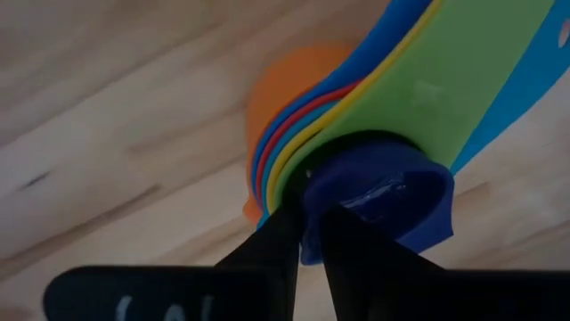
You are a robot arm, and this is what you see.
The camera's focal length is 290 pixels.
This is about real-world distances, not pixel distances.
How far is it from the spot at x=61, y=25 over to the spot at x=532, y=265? ~525 mm
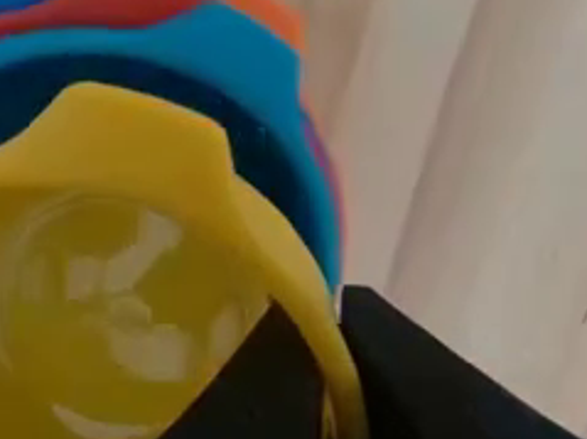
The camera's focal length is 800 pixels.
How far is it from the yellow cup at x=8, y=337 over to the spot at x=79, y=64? ~43 mm
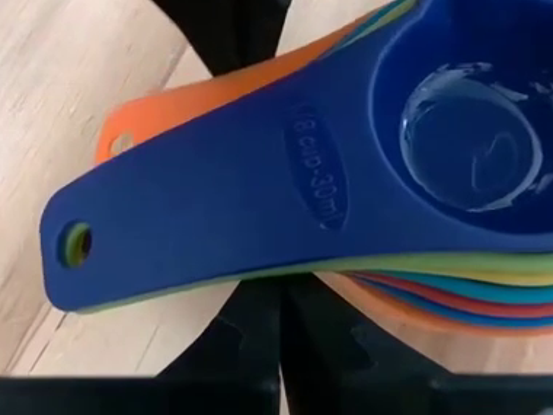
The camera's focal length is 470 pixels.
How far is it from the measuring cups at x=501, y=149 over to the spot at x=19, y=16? ~210 mm
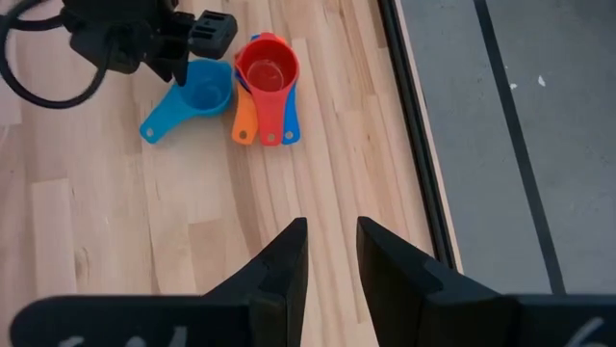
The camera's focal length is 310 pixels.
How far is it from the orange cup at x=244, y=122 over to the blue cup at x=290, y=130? ~59 mm
